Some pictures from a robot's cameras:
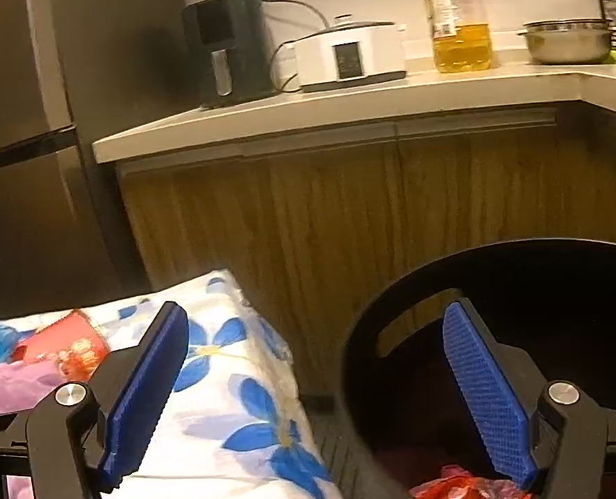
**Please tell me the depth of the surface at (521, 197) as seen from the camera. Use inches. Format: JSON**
{"value_in": 27.6}

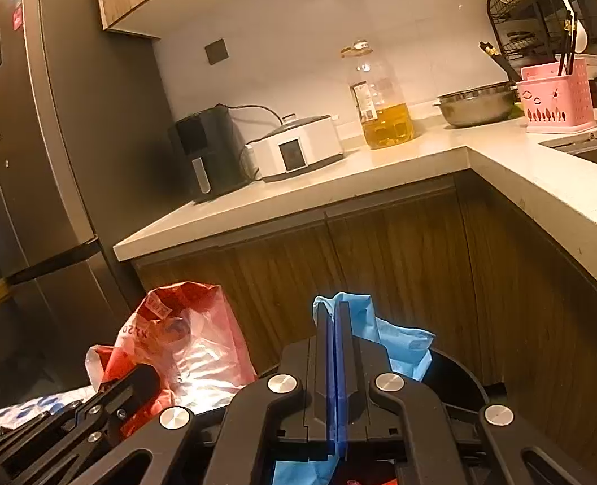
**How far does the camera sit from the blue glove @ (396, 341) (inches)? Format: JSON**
{"value_in": 5.6}

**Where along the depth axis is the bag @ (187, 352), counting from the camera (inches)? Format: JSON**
{"value_in": 7.0}

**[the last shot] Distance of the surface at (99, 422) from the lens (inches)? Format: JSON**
{"value_in": 4.7}

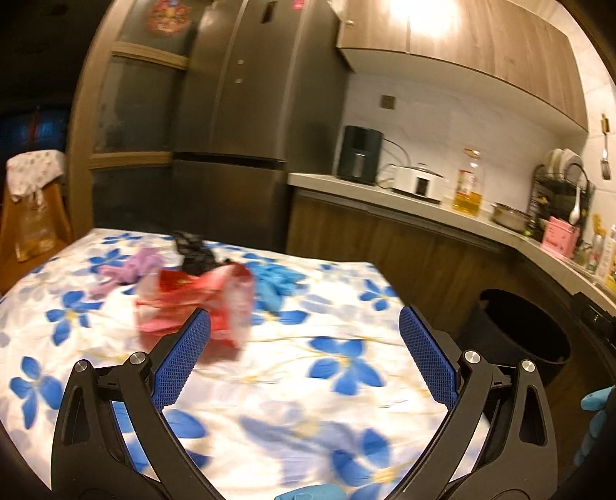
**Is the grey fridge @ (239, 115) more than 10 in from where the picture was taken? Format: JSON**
{"value": true}

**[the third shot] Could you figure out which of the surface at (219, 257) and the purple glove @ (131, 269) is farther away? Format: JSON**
{"value": "surface at (219, 257)"}

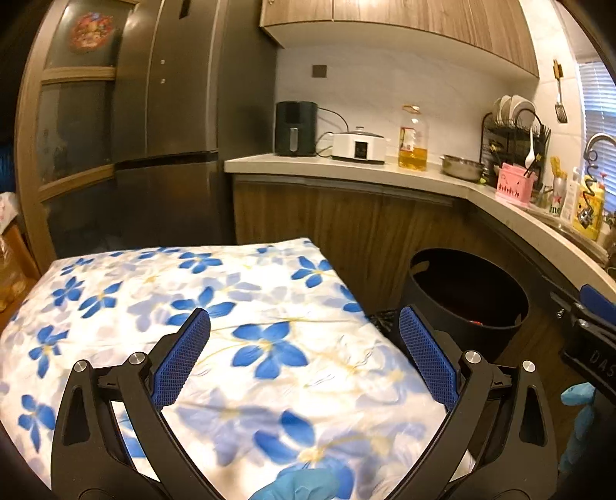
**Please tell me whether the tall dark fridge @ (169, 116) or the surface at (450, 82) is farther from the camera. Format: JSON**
{"value": "surface at (450, 82)"}

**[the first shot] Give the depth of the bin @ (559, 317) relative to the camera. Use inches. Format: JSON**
{"value_in": 10.6}

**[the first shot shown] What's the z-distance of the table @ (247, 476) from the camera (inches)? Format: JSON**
{"value_in": 9.1}

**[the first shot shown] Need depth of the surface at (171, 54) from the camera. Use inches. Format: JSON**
{"value_in": 44.3}

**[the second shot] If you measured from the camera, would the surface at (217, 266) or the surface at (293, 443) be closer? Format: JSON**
{"value": "surface at (293, 443)"}

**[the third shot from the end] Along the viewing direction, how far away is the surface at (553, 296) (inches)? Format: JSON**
{"value_in": 14.1}

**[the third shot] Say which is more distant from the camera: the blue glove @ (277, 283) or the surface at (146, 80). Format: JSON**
{"value": "surface at (146, 80)"}

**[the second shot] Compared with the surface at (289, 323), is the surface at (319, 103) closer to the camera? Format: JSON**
{"value": false}

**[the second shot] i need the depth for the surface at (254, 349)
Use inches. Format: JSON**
{"value_in": 38.1}

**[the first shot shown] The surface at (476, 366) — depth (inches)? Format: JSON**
{"value_in": 3.9}

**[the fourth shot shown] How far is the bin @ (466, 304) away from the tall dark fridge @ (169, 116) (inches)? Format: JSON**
{"value_in": 44.8}

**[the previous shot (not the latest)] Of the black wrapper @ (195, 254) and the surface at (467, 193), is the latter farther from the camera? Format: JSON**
{"value": true}

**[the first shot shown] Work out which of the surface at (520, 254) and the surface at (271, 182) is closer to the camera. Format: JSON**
{"value": "surface at (520, 254)"}

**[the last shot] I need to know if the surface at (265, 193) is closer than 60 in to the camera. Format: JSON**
{"value": true}

